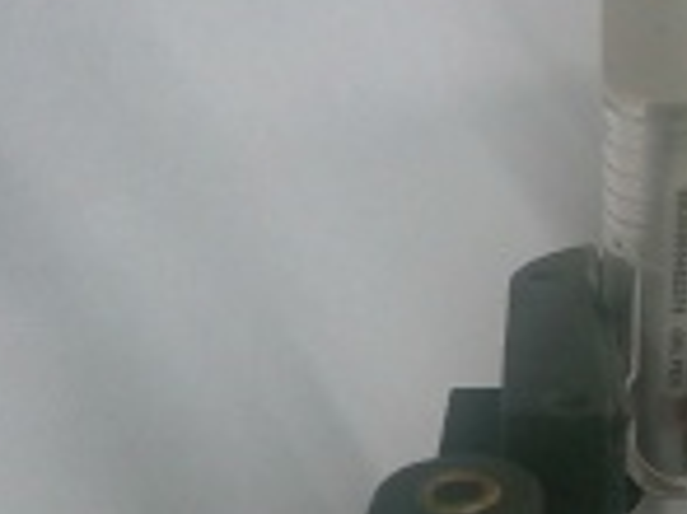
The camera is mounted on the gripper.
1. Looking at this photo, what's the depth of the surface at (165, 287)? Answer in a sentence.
From the lens, the surface at (165, 287) is about 15.6 cm away.
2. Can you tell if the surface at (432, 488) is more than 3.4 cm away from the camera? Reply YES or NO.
YES
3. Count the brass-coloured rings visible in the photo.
There is one brass-coloured ring.
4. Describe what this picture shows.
A blurry view of a plain pale grey surface, with a dark greenish part and a clear, tube-like item with printed text at the right.
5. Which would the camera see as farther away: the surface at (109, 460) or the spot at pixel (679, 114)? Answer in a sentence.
Of the pair the surface at (109, 460) and the spot at pixel (679, 114), the one farther out is the surface at (109, 460).
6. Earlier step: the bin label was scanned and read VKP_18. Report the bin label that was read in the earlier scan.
VKP_18
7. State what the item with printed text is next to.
The dark greenish part
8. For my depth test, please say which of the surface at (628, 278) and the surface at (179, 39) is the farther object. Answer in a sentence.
Between the surface at (628, 278) and the surface at (179, 39), the object deeper in the scene is the surface at (179, 39).
